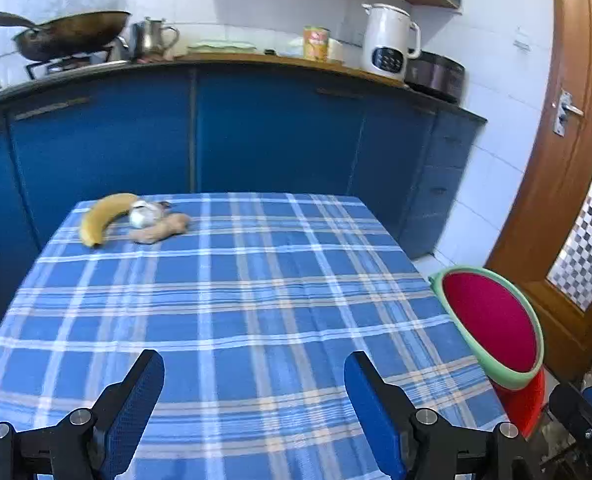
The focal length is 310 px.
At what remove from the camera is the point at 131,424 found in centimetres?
6.7

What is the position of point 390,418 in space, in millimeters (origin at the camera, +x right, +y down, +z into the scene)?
(28, 49, 72)

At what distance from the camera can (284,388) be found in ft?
0.788

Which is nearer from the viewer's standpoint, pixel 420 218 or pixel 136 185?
pixel 136 185

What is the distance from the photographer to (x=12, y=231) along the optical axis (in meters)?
0.433

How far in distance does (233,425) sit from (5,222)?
61.9 centimetres

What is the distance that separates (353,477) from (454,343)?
0.206 meters

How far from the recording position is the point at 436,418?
0.231ft

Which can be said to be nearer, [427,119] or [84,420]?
[84,420]

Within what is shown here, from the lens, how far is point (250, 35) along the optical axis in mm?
968

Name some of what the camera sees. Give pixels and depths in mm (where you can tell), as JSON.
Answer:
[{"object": "blue plaid tablecloth", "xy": [254, 302], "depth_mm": 324}, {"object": "wok", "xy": [66, 36]}, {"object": "yellow banana", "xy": [106, 221], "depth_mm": 396}]

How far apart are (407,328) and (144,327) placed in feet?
0.946

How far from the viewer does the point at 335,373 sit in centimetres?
26.1

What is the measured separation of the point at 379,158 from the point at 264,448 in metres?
0.897

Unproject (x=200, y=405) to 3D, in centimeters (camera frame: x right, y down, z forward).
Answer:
(-7.5, 13.3, 21.1)

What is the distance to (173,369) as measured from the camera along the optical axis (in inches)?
9.25

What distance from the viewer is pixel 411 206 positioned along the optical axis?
1182mm

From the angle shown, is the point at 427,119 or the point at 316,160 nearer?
the point at 316,160
